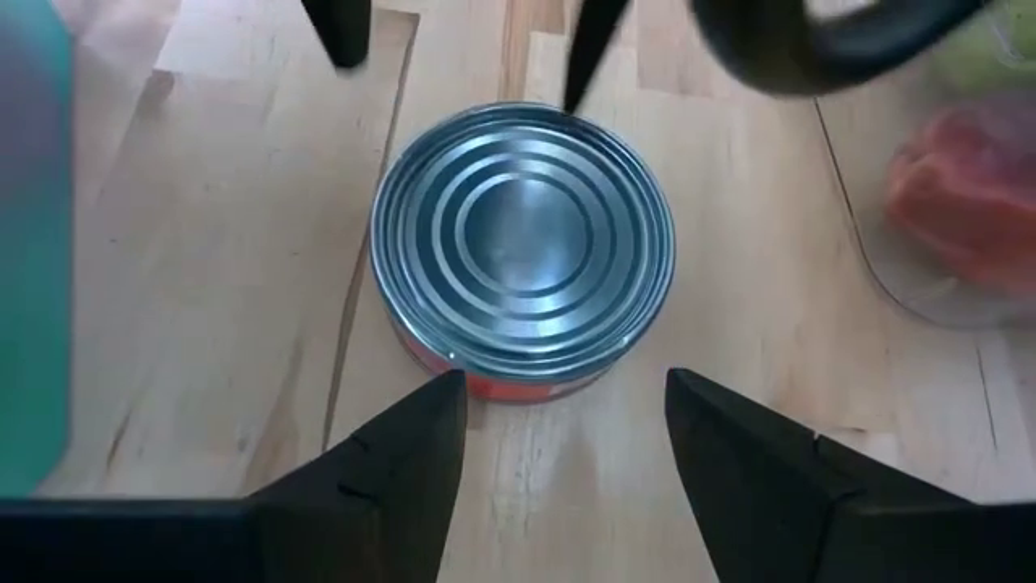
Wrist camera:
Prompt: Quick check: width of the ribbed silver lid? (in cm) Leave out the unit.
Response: 8.0

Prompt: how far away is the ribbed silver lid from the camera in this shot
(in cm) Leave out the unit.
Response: 13.6

